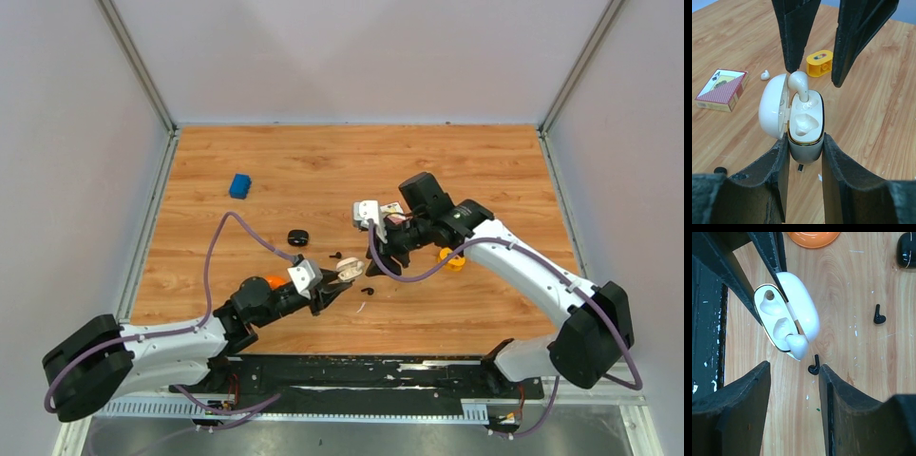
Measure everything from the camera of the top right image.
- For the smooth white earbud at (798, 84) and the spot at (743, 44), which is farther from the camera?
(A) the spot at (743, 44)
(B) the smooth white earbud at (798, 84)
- A
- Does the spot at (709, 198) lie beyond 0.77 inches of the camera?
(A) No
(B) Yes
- B
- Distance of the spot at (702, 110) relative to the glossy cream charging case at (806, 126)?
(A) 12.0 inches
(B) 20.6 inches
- A
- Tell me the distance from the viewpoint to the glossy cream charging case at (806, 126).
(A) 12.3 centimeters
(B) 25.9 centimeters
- A
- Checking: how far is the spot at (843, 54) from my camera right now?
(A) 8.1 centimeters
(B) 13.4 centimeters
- B
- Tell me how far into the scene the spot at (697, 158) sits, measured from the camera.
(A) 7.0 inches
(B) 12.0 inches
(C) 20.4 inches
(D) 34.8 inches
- B
